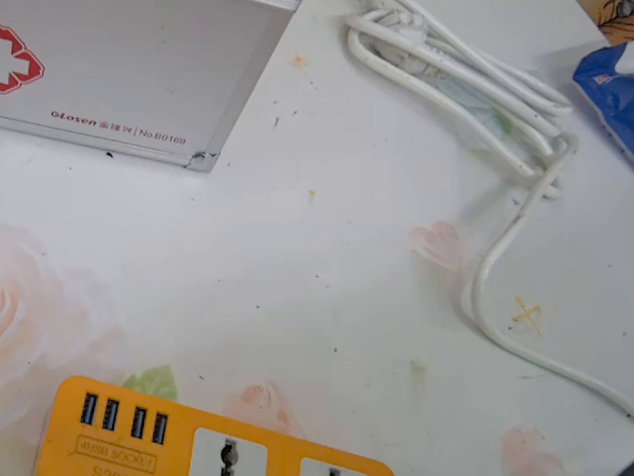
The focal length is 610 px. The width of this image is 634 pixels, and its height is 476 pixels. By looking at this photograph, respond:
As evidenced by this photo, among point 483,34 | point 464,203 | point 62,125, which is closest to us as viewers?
point 62,125

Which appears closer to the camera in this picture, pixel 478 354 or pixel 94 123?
pixel 94 123

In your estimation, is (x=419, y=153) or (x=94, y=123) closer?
(x=94, y=123)

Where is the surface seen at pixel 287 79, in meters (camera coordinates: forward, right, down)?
(0.444, -0.026, -0.099)

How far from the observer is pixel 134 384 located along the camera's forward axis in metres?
0.285

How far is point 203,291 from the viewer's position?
33.0 centimetres

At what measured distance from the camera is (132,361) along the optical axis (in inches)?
11.44

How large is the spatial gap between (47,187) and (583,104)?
0.436m

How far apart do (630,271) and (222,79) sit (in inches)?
12.99

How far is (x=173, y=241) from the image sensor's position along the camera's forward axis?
0.336 metres

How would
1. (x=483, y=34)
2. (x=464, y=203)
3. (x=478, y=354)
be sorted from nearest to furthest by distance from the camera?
1. (x=478, y=354)
2. (x=464, y=203)
3. (x=483, y=34)

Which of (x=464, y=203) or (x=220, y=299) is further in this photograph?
(x=464, y=203)

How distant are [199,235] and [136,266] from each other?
0.144ft

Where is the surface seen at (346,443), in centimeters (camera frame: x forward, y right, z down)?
(32.7, 1.2, 10.0)

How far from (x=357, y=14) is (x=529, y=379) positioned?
277 mm

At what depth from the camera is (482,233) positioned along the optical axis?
454 millimetres

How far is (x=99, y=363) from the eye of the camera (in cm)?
28.1

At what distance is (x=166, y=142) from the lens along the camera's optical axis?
0.342 metres

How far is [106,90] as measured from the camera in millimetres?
306

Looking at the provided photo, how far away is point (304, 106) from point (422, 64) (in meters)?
0.094

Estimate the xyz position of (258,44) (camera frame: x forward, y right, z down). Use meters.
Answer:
(0.298, -0.030, -0.083)

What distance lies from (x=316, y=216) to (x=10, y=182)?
0.183 meters

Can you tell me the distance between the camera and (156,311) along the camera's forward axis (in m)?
0.311
